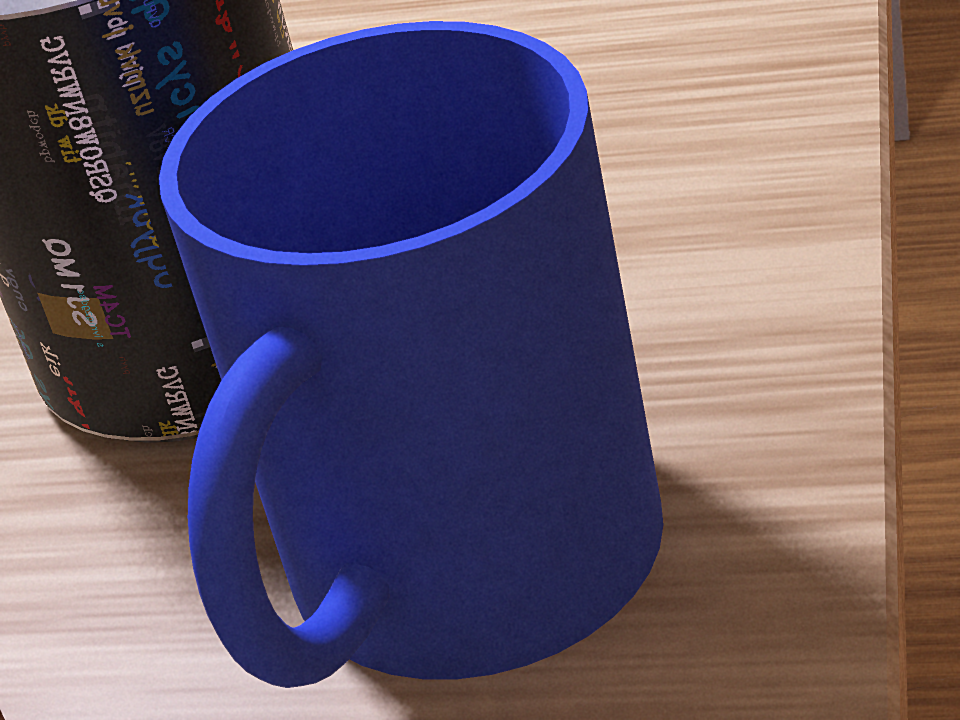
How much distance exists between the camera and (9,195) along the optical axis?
42.1cm

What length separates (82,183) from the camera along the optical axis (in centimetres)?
41.5

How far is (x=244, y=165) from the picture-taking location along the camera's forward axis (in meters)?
0.389

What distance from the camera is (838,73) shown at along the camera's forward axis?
52.5cm

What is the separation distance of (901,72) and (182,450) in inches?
54.17

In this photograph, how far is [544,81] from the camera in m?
0.375

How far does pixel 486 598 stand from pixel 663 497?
0.054 meters

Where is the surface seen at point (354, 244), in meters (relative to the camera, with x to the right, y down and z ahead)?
(-0.024, -0.022, 0.413)

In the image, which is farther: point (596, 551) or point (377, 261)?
point (596, 551)

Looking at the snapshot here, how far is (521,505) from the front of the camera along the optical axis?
36.8 cm

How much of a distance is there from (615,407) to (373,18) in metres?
0.242

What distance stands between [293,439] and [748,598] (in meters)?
0.090

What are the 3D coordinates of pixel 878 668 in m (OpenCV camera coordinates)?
(0.068, 0.053, 0.373)

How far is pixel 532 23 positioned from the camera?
1.876ft

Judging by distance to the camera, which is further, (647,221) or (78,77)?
(647,221)

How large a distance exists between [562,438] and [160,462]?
12.0cm

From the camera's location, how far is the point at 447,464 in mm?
359

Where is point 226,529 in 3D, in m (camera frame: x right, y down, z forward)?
(-0.039, 0.026, 0.331)

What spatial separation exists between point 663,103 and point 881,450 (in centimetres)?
14.1

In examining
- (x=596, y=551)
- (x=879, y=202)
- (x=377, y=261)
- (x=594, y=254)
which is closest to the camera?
(x=377, y=261)

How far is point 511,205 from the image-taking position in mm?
337

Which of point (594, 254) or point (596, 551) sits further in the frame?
point (596, 551)

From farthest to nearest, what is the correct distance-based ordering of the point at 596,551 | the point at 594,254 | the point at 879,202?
the point at 879,202 > the point at 596,551 > the point at 594,254
